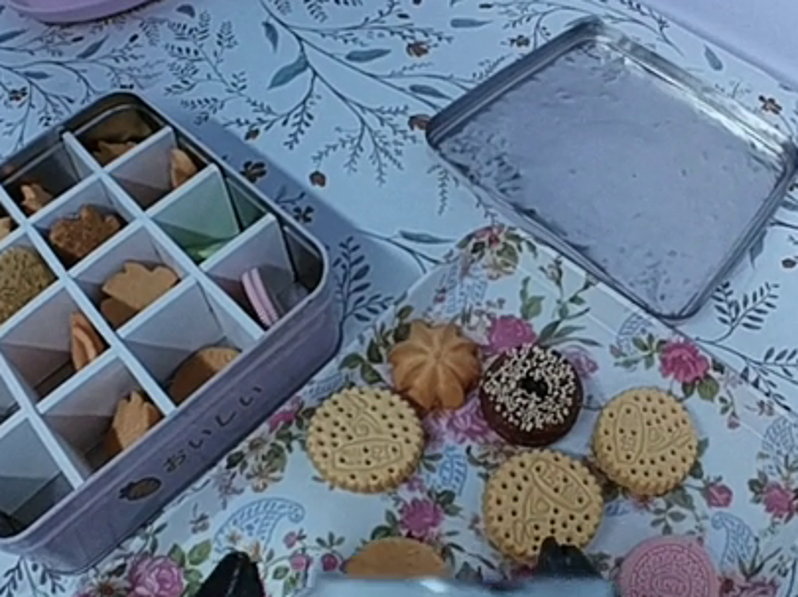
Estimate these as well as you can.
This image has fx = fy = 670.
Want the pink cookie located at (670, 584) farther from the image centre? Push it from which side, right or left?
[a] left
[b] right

a

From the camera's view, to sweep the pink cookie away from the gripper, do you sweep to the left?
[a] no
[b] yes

a

